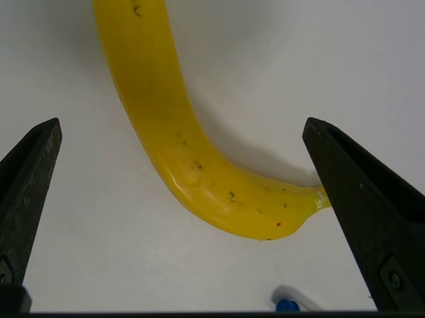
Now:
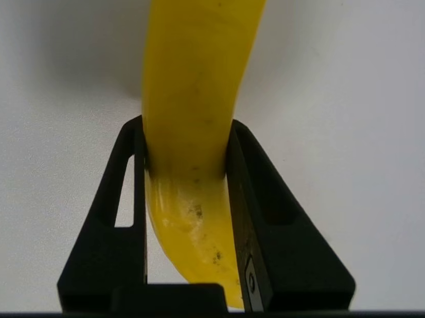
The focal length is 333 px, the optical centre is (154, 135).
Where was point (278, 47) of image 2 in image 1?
[228, 59]
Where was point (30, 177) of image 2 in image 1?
[63, 188]
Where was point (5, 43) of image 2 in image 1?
[36, 91]
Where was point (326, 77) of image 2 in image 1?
[272, 74]
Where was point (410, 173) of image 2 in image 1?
[370, 139]
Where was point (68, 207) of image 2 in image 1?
[94, 209]
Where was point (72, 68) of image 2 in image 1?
[83, 100]
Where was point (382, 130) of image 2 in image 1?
[331, 107]
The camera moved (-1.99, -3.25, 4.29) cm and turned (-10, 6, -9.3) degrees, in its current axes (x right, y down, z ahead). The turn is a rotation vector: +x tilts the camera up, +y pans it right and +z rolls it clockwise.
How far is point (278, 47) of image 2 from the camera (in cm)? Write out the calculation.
Same point in image 1: (228, 59)
Lens distortion: small
Corrected for the turn = (228, 59) rotated by (10, -6, 9.3) degrees = (212, 8)
Parallax in x = 212 - 278 = -66 px
Pixels from centre = 212 - 154 = 58 px
Depth = (focal length · move right - pixels from centre · move ahead) / parallax = (333 · (-1.99) - 58 · 4.29) / (-66) = (-662.67 - 248.82) / (-66) = -911.49 / (-66) = 13.8 cm
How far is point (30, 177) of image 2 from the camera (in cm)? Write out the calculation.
Same point in image 1: (63, 188)
Lens distortion: small
Corrected for the turn = (63, 188) rotated by (10, -6, 9.3) degrees = (22, 112)
Parallax in y = 112 - 177 = -65 px
Pixels from centre = 112 - 135 = -23 px
Depth = (focal length · move down - pixels from centre · move ahead) / parallax = (333 · (-3.25) - (-23) · 4.29) / (-65) = (-1082.25 - (-98.67)) / (-65) = -983.58 / (-65) = 15.1 cm
